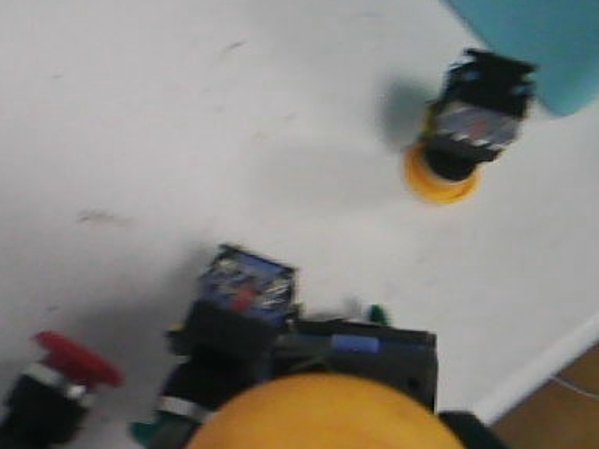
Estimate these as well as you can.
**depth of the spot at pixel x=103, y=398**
It's 11.3 inches away.

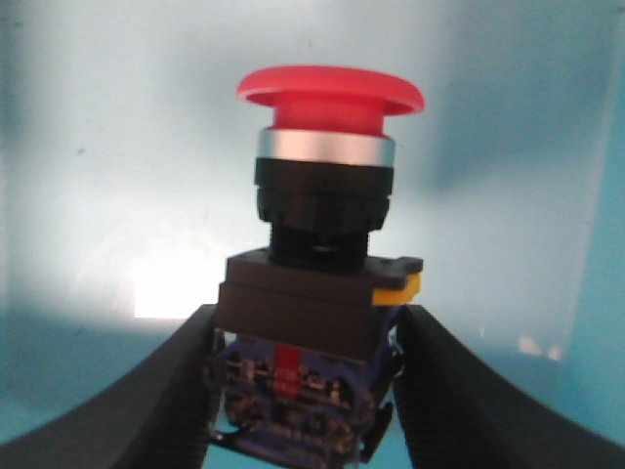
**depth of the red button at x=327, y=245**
It's 3.8 inches away.

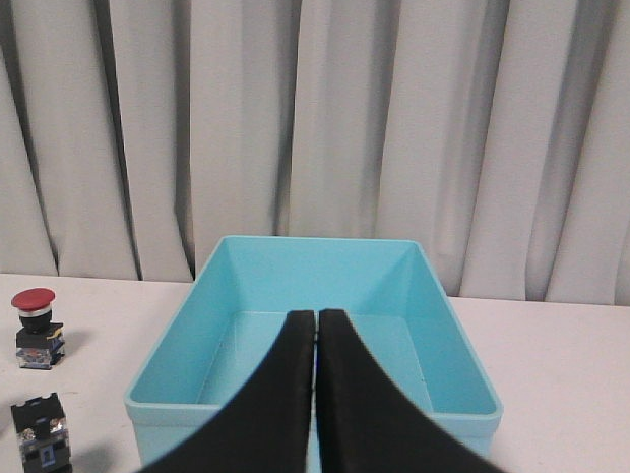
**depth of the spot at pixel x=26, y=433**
It's 13.0 inches away.

